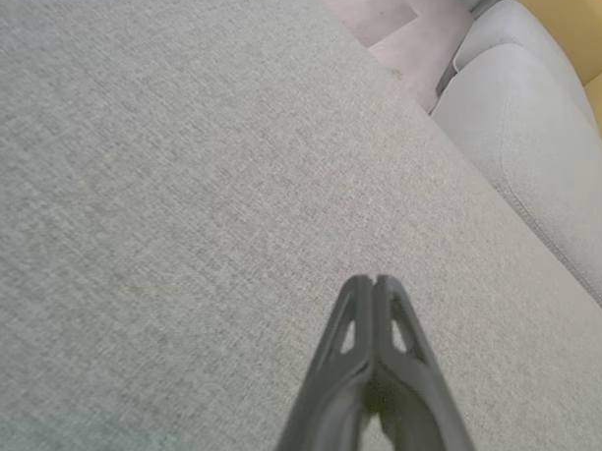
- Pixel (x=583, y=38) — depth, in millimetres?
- 2376 mm, roughly.
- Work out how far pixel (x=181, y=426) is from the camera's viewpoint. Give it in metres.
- I'd estimate 0.132 m.
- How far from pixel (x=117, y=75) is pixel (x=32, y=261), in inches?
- That's roughly 3.3 in.
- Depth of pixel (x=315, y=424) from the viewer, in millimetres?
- The camera is 67 mm from pixel (x=315, y=424).
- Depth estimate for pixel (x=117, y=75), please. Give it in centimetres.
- 18.8 cm.
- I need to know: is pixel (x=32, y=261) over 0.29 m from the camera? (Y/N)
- N.
